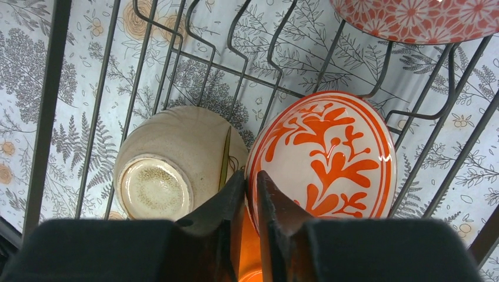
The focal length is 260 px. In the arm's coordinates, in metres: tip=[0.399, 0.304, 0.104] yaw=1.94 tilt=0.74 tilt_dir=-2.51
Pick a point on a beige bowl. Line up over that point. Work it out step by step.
Beige bowl: pixel (177, 159)
Where the gripper would land: (253, 171)
Offset right in the picture ≈ -0.054 m
Offset up in the picture ≈ 0.005 m
Picture right, in the arm's axes = (cos(yaw), sin(yaw)) = (cos(1.94), sin(1.94)) = (-0.361, 0.933)
Picture up, in the arm's axes = (-sin(yaw), cos(yaw)) = (-0.933, -0.361)
Move = offset right × picture right + offset up × picture up = -0.054 × (-0.361, 0.933) + 0.005 × (-0.933, -0.361) = (0.015, -0.052) m
Target = tip + move = (0.399, 0.304) + (0.015, -0.052) = (0.414, 0.252) m
Length of the move = √(0.015² + (-0.052)²) = 0.054 m
Lined up already (within 0.02 m)? 0.054 ≥ 0.02, so no
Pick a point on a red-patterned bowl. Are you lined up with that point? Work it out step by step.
Red-patterned bowl: pixel (329, 153)
Where the gripper would land: (253, 171)
Offset right in the picture ≈ 0.048 m
Offset up in the picture ≈ 0.003 m
Picture right, in the arm's axes = (cos(yaw), sin(yaw)) = (cos(1.94), sin(1.94)) = (-0.361, 0.933)
Picture up, in the arm's axes = (-sin(yaw), cos(yaw)) = (-0.933, -0.361)
Move = offset right × picture right + offset up × picture up = 0.048 × (-0.361, 0.933) + 0.003 × (-0.933, -0.361) = (-0.020, 0.044) m
Target = tip + move = (0.399, 0.304) + (-0.020, 0.044) = (0.379, 0.348) m
Length of the move = √((-0.020)² + 0.044²) = 0.048 m
Lined up (within 0.02 m)? 0.048 ≥ 0.02, so no
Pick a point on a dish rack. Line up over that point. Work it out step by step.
Dish rack: pixel (47, 106)
Where the gripper would land: (253, 171)
Offset right in the picture ≈ -0.134 m
Offset up in the picture ≈ 0.041 m
Picture right, in the arm's axes = (cos(yaw), sin(yaw)) = (cos(1.94), sin(1.94)) = (-0.361, 0.933)
Picture up, in the arm's axes = (-sin(yaw), cos(yaw)) = (-0.933, -0.361)
Move = offset right × picture right + offset up × picture up = -0.134 × (-0.361, 0.933) + 0.041 × (-0.933, -0.361) = (0.010, -0.140) m
Target = tip + move = (0.399, 0.304) + (0.010, -0.140) = (0.409, 0.164) m
Length of the move = √(0.010² + (-0.140)²) = 0.140 m
Lined up already (within 0.02 m)? 0.140 ≥ 0.02, so no
